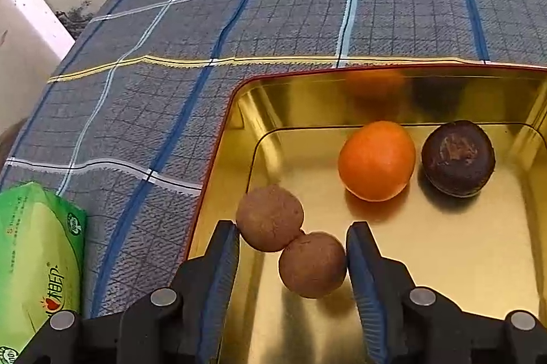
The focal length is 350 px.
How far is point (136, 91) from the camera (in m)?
0.27
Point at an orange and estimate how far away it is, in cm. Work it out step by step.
Pixel: (377, 157)
Edges: (345, 186), (410, 137)
Apparent size = sqrt((410 - 345)^2 + (186 - 137)^2) = 81 px
Real size ≈ 3.8 cm
Distance from the camera = focal length * real size / apparent size = 350 * 3.8 / 81 = 16.4 cm
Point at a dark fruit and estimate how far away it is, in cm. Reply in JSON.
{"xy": [459, 154], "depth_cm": 15.3}
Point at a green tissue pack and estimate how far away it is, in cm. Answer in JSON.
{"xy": [19, 262], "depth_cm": 14.2}
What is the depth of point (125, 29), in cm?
34.8
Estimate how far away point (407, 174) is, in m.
0.16
